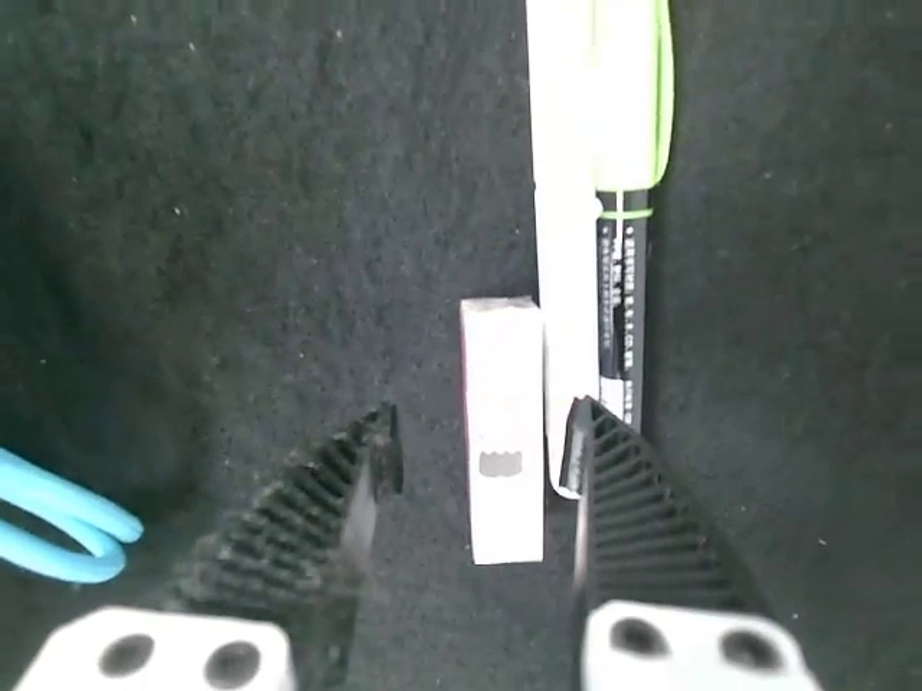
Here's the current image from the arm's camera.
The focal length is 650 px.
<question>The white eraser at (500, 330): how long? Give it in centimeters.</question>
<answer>6.0</answer>
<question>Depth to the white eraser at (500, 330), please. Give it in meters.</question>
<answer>0.133</answer>
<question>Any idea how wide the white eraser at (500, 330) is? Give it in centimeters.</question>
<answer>1.7</answer>
